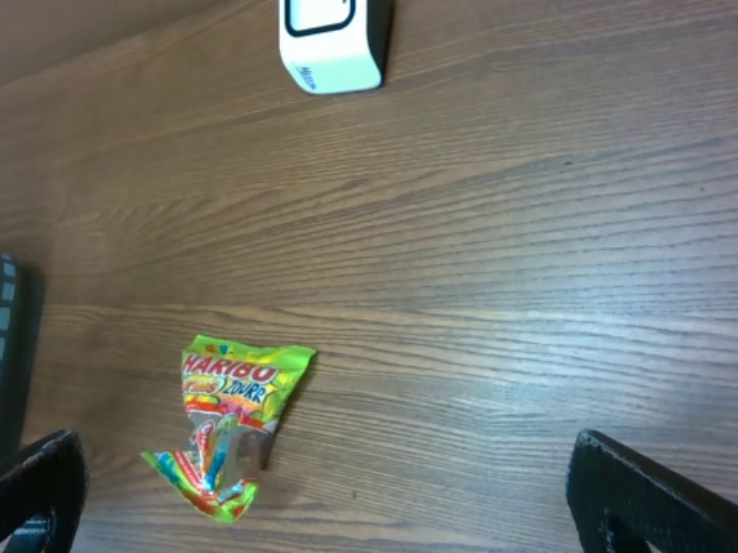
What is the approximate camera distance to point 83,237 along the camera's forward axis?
2.022 ft

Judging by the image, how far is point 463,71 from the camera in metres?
0.443

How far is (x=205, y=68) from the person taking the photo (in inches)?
23.02

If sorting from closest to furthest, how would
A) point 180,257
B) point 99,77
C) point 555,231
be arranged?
1. point 555,231
2. point 180,257
3. point 99,77

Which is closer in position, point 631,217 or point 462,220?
point 631,217

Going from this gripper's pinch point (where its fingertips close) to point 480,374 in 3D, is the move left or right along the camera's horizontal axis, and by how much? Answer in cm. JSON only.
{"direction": "right", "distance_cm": 9.2}

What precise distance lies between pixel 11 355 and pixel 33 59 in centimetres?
49.6

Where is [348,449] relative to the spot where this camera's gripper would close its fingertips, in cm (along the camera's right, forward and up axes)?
(-0.9, 32.0, -10.9)

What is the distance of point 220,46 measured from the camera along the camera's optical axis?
1.906ft

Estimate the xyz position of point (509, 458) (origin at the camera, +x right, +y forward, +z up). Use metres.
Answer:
(0.100, 0.365, -0.130)

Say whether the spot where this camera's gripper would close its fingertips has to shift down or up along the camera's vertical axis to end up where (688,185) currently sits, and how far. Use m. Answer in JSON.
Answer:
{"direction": "up", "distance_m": 0.097}

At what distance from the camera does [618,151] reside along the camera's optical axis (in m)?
0.378

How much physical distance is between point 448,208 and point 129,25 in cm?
53.9

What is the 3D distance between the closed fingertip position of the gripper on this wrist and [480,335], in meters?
0.311

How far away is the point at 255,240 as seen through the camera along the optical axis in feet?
1.636

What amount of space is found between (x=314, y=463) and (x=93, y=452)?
287mm

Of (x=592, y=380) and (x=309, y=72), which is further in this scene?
(x=309, y=72)

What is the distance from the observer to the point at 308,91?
51.0cm

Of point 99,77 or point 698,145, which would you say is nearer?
point 698,145

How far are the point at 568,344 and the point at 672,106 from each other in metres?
0.184

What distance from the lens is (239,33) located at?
1.878ft

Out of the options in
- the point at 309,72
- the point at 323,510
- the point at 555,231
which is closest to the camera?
the point at 555,231

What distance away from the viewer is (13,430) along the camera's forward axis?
0.579 m

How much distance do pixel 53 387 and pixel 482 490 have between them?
51.9 cm

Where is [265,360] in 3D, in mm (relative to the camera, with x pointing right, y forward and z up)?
(-95, 447, -76)

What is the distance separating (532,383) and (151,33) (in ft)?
2.100

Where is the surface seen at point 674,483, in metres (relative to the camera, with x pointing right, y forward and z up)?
(0.043, 0.075, -0.029)
